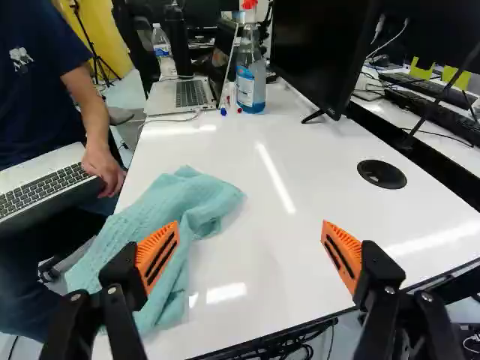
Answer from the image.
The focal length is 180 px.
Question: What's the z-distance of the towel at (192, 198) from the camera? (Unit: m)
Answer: 0.260 m

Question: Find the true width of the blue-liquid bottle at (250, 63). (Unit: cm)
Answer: 8.0 cm

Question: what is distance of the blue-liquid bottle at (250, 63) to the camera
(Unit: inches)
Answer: 18.6 in

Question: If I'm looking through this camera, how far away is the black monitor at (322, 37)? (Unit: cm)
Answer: 42.8 cm

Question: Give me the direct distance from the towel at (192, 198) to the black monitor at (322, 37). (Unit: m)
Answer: 0.489 m

